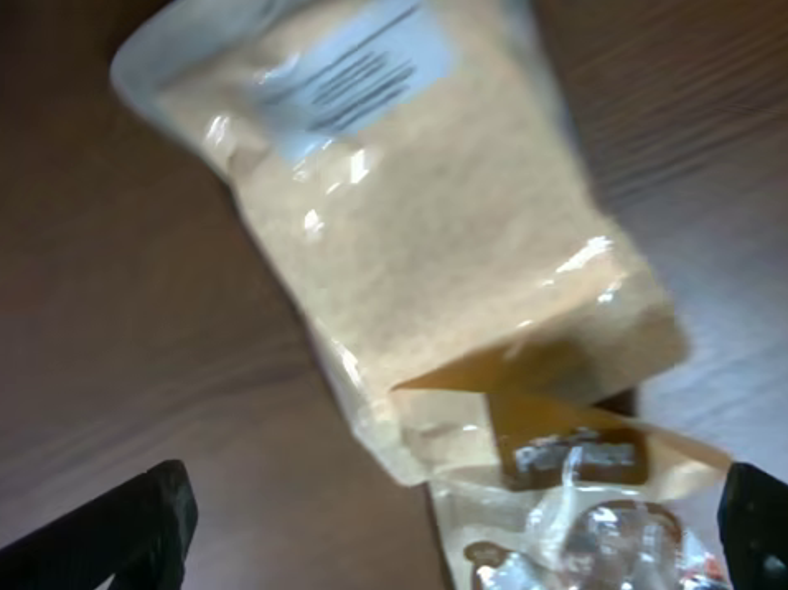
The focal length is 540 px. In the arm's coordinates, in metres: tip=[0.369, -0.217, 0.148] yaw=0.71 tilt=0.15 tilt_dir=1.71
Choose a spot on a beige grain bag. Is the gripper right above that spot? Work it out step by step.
Beige grain bag: at (429, 213)
Going straight down, the gripper lands at: (433, 283)
Offset right in the picture ~ -0.001 m
Offset up in the picture ~ 0.029 m
Picture right, in the arm's axes = (cos(yaw), sin(yaw)) = (cos(0.71), sin(0.71)) = (0.758, 0.652)
Picture up, in the arm's axes = (-sin(yaw), cos(yaw)) = (-0.652, 0.758)
Move = offset right * picture right + offset up * picture up = -0.001 * (0.758, 0.652) + 0.029 * (-0.652, 0.758) = (-0.020, 0.021) m
Target = tip + move = (0.369, -0.217) + (-0.020, 0.021) = (0.349, -0.196) m
Distance to move = sqrt((-0.020)**2 + 0.021**2) = 0.029 m
Lined up (within 0.02 m)? 0.029 >= 0.02, so no
